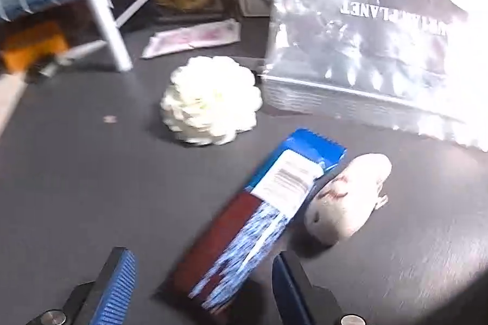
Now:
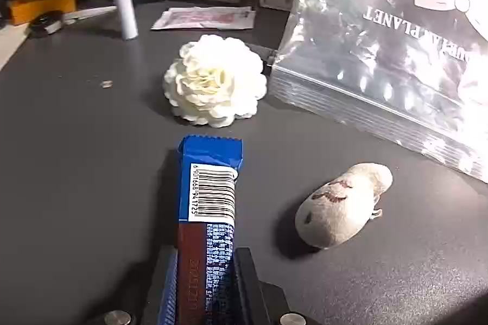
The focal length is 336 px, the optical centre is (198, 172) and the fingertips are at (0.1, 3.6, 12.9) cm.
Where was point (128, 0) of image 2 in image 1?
[116, 33]
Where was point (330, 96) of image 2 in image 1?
[323, 95]
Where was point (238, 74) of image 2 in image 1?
[231, 90]
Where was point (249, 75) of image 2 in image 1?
[242, 89]
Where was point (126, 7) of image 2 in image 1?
[115, 40]
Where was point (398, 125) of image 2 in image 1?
[392, 111]
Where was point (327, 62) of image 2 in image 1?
[314, 62]
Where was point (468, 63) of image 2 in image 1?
[449, 36]
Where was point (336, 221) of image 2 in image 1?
[342, 216]
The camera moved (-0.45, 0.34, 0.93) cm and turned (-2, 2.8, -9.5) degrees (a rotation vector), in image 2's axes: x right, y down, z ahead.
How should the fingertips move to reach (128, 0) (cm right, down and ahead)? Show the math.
Match in image 1: (116, 33)
Lens distortion: too large to triangulate
Depth by eye ≈ 23.6 cm
Right of the camera ≈ -5.5 cm
Down from the camera ≈ -13.6 cm
Offset = (right, down, depth) - fingertips = (-5.5, -13.6, 23.6) - (0.1, 3.6, 12.9) = (-5.6, -17.2, 10.7) cm
Would the fingertips close on that exact spot? no
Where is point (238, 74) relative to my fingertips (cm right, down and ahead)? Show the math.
Match in image 1: (231, 90)
Lens distortion: small
Without the rotation = (231, 90) rotated by (2, -2.8, 9.5) degrees = (229, 83)
Shift in x = 229 - 238 = -9 px, too small to triangulate
Depth by eye ≈ 16.9 cm
Right of the camera ≈ 2.1 cm
Down from the camera ≈ -5.1 cm
Offset = (right, down, depth) - fingertips = (2.1, -5.1, 16.9) - (0.1, 3.6, 12.9) = (2.0, -8.7, 4.0) cm
Would the fingertips close on that exact spot? no
